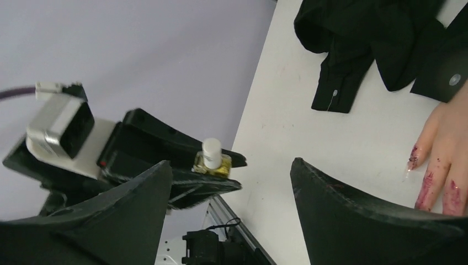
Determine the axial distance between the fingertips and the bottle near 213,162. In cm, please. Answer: 3.6
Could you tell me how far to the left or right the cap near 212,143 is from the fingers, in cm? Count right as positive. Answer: -1.8
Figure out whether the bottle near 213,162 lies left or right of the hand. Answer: left
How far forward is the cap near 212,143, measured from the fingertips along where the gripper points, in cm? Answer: 4.3
